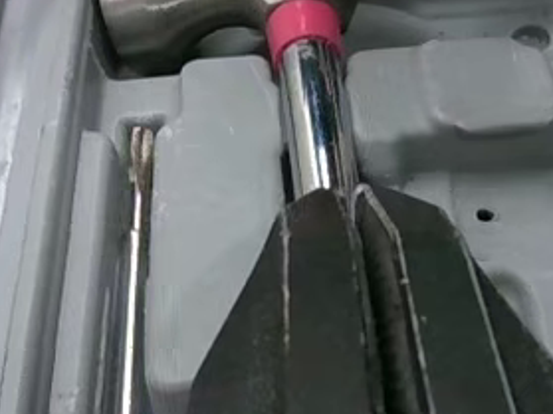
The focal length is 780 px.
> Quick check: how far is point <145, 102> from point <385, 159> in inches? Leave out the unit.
1.7
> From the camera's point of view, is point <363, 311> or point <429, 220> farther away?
point <429, 220>
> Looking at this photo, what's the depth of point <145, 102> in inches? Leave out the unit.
5.5
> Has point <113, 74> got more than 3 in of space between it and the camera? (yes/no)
yes
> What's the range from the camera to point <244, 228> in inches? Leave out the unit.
4.6
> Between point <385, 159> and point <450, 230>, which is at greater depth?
point <385, 159>
